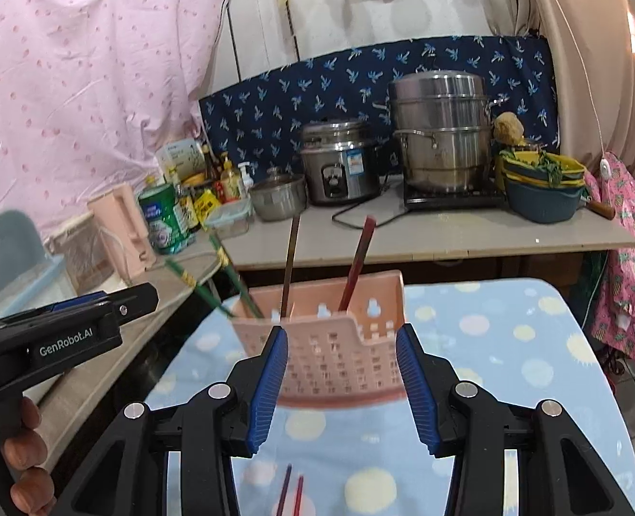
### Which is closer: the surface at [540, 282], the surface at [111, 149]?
The surface at [540, 282]

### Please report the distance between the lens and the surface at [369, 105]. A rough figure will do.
979mm

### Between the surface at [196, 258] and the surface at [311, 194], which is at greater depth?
The surface at [311, 194]

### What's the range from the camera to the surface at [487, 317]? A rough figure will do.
404mm

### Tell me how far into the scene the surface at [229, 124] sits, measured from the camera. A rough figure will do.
1166mm

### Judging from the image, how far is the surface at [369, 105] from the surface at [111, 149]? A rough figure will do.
907mm

